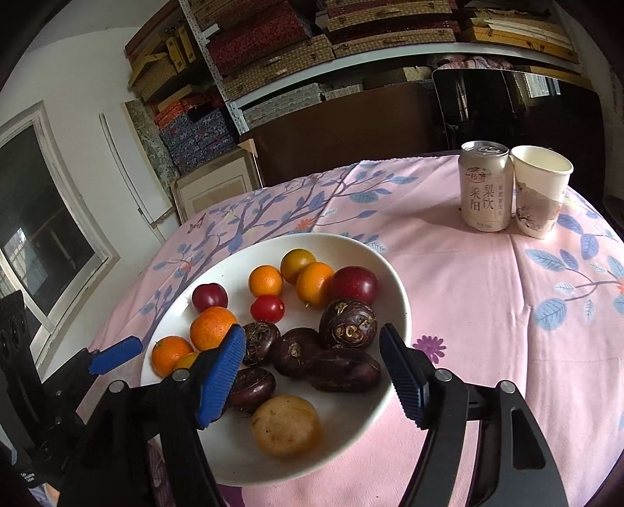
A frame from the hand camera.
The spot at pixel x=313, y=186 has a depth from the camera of 43 cm.
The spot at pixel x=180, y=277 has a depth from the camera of 37 cm.
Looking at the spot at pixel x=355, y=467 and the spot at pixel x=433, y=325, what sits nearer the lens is the spot at pixel x=355, y=467.
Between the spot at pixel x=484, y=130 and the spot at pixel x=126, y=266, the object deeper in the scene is the spot at pixel x=126, y=266.
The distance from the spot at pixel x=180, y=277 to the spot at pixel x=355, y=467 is 38 cm.
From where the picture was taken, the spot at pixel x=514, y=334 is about 13 cm away.
